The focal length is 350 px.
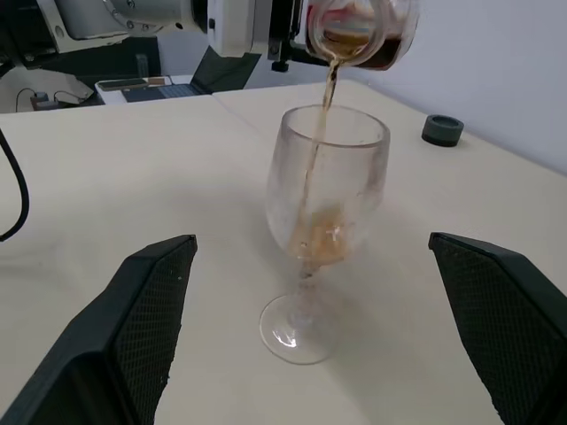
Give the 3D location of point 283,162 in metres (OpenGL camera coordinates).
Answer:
(0.003, 0.029, -0.200)

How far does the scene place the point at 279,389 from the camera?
0.239 metres

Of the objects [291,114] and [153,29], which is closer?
[291,114]

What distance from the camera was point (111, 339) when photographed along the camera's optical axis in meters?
0.056

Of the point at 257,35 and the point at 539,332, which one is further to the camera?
the point at 257,35

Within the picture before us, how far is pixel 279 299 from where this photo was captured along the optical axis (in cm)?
30.2

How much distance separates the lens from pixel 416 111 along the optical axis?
0.745m

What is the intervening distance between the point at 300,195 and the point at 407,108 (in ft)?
2.148

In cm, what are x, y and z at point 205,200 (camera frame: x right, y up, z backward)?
(-8.7, 1.5, -41.7)

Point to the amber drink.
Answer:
(323,237)

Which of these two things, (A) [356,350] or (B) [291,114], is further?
(A) [356,350]

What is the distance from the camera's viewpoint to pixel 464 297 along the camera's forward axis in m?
0.085

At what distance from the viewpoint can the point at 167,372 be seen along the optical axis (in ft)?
0.250

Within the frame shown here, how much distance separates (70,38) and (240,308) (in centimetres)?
24.4

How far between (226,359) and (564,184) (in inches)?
22.33

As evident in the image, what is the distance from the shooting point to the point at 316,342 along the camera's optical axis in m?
0.271

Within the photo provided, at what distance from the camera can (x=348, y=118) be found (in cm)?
20.0
